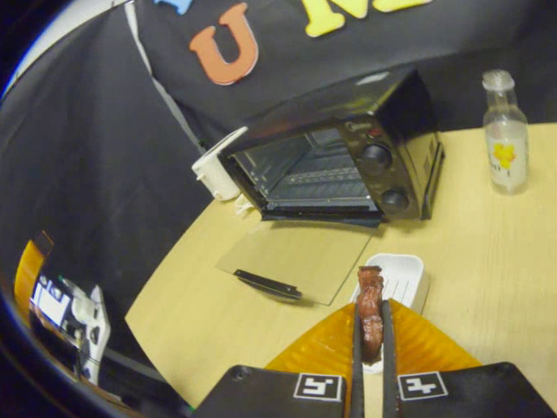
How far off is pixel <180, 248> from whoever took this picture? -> 0.828 m
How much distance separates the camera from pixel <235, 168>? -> 0.505 m
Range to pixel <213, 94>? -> 0.869 m
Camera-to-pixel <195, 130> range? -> 1.053 m
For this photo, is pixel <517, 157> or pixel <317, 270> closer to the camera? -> Pixel <517, 157>
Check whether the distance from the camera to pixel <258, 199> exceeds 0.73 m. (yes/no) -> No
